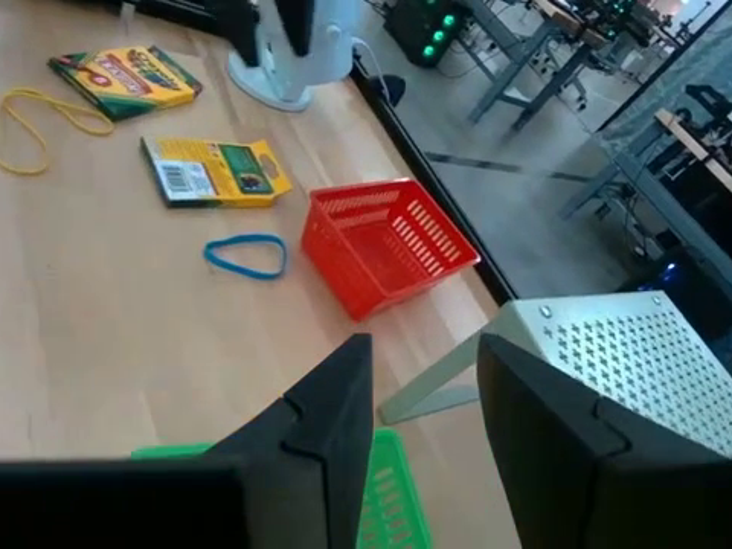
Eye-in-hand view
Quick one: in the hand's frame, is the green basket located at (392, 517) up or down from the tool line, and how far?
It's 17.9 cm down.
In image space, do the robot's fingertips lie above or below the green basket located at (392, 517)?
In the camera image, the robot's fingertips are above the green basket located at (392, 517).
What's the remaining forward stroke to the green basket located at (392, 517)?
Something like 12.3 cm.
